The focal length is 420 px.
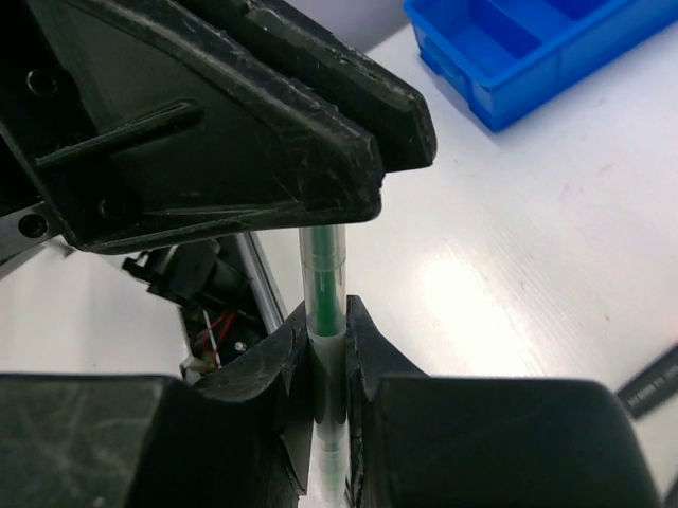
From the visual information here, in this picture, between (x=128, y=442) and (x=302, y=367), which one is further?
(x=302, y=367)

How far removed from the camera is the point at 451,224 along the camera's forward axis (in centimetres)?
46.5

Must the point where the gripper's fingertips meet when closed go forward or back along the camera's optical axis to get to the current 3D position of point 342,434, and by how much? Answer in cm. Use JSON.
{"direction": "back", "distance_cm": 2.9}

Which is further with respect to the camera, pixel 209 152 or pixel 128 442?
pixel 209 152

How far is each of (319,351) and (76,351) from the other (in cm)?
63.6

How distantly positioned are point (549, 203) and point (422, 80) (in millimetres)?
254

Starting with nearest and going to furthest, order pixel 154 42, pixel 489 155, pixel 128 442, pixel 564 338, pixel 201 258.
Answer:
pixel 128 442
pixel 154 42
pixel 564 338
pixel 201 258
pixel 489 155

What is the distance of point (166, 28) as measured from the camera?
7.2 cm

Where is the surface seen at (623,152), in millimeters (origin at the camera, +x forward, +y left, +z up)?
(427, -286, 102)

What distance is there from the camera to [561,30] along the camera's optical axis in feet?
1.68

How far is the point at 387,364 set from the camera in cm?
8.5

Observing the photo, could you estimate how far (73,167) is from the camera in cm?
9.5

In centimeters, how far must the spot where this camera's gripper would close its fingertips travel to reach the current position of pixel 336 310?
5.0

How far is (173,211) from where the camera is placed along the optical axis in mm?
99

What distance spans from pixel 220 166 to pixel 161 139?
0.053ft

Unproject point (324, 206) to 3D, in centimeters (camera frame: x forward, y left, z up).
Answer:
(7.3, 0.4, 0.8)

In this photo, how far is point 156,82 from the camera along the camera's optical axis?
78 mm

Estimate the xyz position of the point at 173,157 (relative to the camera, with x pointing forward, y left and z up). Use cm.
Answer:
(8.7, 3.7, 2.0)

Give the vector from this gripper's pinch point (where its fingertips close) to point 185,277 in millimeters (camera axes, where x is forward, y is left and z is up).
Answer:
(272, 159, -8)

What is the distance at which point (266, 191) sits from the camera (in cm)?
7.9

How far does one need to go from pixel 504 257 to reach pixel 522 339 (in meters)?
0.09

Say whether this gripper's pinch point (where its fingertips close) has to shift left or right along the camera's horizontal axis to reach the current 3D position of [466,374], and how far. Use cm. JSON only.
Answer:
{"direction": "right", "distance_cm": 11.9}

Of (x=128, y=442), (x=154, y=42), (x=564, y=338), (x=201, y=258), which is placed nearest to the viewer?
(x=128, y=442)

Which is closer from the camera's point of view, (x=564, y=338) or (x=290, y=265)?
(x=564, y=338)

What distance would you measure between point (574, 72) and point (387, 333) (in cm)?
35.9

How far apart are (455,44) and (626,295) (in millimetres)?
393

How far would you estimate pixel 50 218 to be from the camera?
0.10 meters
